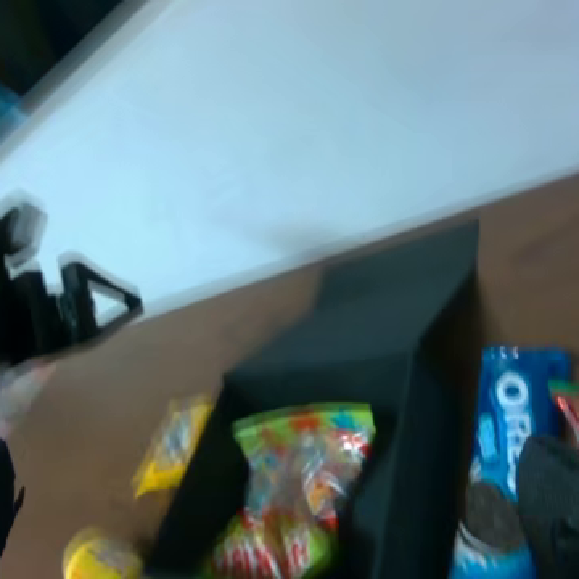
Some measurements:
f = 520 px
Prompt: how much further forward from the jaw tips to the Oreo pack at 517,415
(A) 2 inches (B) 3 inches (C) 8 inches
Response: C

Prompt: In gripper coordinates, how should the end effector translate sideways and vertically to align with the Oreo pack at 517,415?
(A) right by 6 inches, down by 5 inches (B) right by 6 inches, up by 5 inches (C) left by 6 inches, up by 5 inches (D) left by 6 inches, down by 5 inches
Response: A

